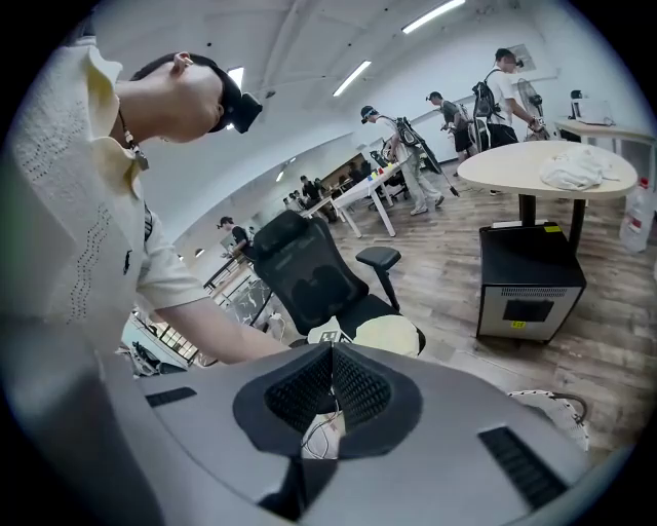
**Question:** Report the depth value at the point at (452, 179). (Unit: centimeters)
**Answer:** That's 262.1 centimeters.

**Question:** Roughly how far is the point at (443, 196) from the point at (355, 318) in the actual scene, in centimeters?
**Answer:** Approximately 287.7 centimeters.

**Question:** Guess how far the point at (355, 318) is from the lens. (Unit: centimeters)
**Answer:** 75.0 centimeters or so.

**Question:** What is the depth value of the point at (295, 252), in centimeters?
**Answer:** Estimated at 90.5 centimeters.

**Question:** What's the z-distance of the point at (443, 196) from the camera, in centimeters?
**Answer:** Around 225.9 centimeters.

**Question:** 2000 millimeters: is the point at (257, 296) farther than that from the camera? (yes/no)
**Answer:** no

